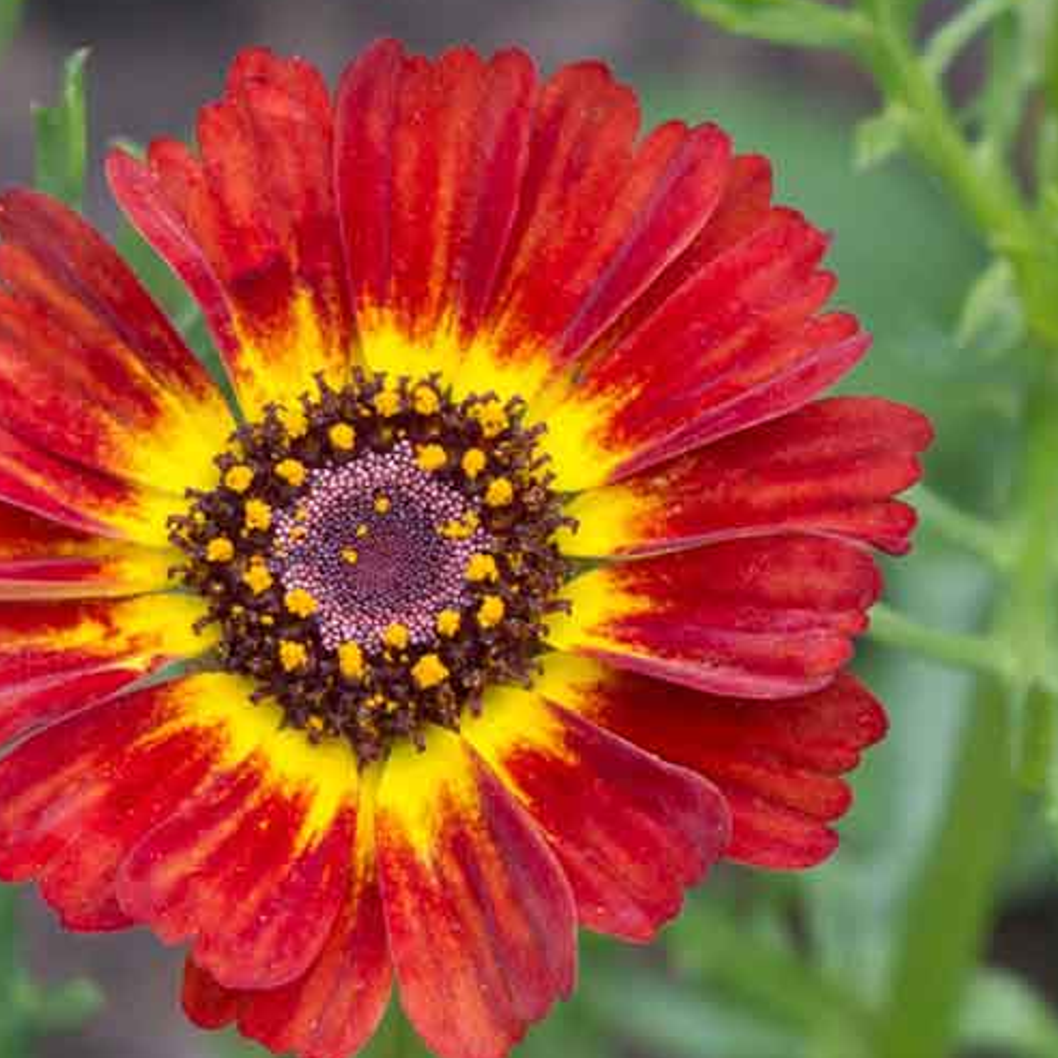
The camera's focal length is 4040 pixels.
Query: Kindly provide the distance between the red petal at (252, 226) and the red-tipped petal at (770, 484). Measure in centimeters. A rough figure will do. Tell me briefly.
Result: Around 3 centimeters.
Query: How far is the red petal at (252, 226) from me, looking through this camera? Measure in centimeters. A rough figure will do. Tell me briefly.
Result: About 23 centimeters from the camera.
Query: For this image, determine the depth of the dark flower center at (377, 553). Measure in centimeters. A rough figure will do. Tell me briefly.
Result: Depth: 24 centimeters.
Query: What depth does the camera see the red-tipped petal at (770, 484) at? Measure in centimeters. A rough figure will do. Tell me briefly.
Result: Maybe 22 centimeters.
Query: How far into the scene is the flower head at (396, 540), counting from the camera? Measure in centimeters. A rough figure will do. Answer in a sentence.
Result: The flower head at (396, 540) sits about 24 centimeters away.
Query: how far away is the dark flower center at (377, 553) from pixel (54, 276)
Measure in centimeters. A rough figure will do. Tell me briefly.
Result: Somewhere around 3 centimeters.
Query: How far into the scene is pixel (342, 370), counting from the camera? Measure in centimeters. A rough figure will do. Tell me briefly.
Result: 24 centimeters.
